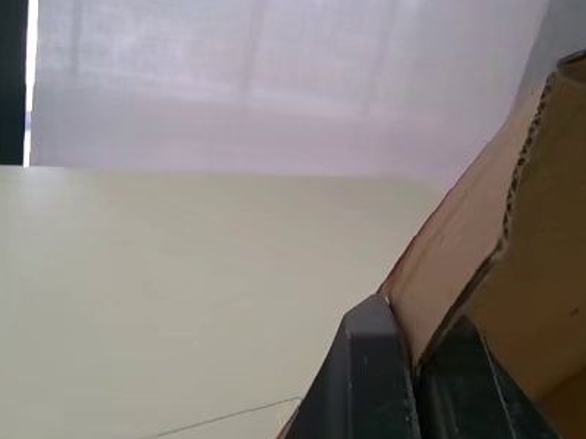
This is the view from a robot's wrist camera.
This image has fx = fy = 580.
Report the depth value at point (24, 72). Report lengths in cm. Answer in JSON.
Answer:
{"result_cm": 75.3}
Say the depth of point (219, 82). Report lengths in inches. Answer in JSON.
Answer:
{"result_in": 34.3}
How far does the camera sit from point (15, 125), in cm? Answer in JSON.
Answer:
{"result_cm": 77.5}
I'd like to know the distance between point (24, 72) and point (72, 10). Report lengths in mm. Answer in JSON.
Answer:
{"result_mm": 97}
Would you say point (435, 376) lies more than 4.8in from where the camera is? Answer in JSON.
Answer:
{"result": false}
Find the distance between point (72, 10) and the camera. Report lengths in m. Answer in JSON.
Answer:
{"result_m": 0.754}
